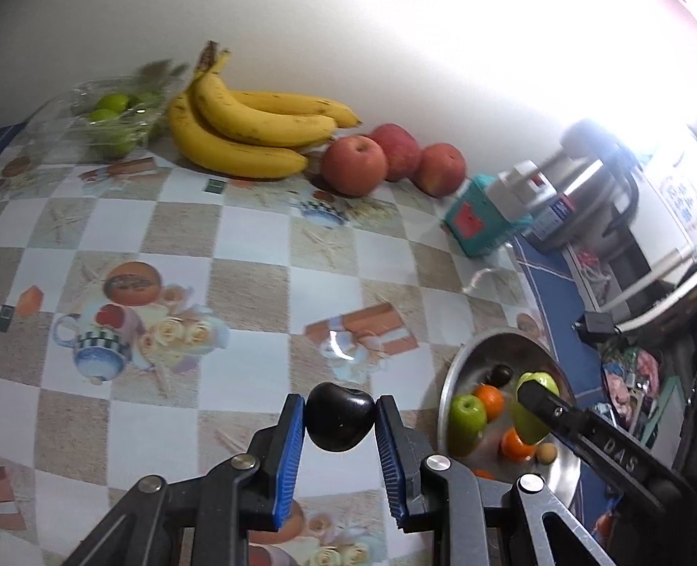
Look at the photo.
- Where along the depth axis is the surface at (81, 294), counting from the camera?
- ~0.185 m.
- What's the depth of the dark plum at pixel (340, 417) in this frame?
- ~0.106 m.
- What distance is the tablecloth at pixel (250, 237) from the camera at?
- ~0.272 m.
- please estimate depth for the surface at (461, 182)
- ~0.415 m.
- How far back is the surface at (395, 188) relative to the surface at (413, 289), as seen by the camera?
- ~0.096 m.
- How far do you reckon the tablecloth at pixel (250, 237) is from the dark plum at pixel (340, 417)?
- ~0.207 m.
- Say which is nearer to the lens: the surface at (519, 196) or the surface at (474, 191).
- The surface at (519, 196).
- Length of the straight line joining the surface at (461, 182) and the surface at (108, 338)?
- ~0.451 m.
